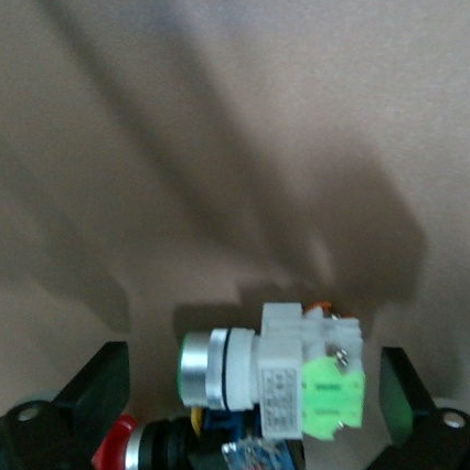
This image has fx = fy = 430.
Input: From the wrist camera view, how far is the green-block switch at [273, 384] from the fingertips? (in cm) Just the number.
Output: 2.9
